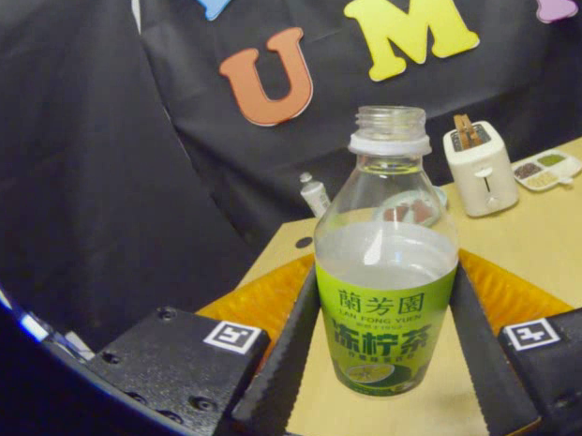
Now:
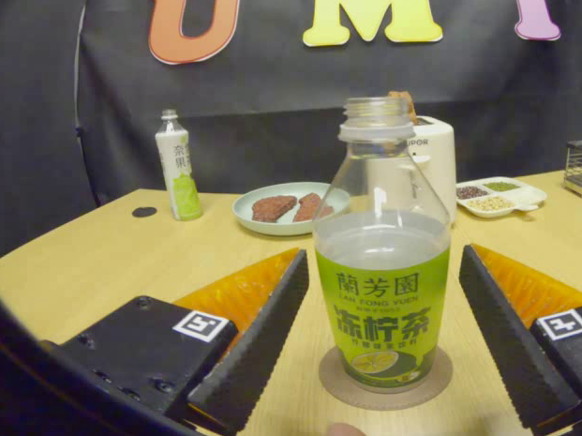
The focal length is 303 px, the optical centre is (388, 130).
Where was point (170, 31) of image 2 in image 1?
[256, 99]
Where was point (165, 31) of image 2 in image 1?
[252, 100]
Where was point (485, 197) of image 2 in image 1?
[539, 173]
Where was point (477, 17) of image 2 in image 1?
[503, 14]
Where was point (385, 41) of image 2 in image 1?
[435, 59]
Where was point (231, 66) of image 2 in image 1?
[319, 113]
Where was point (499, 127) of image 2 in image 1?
[544, 102]
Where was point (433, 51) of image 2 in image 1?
[475, 55]
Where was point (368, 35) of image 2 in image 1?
[420, 58]
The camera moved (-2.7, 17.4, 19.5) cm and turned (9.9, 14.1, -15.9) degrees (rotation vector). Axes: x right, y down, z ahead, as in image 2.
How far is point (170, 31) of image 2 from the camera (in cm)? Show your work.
Same point in image 1: (256, 99)
Lens distortion: too large to triangulate
Depth by eye: about 59.5 cm
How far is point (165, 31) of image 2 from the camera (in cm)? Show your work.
Same point in image 1: (252, 100)
Lens distortion: too large to triangulate
Depth by eye: about 59.1 cm
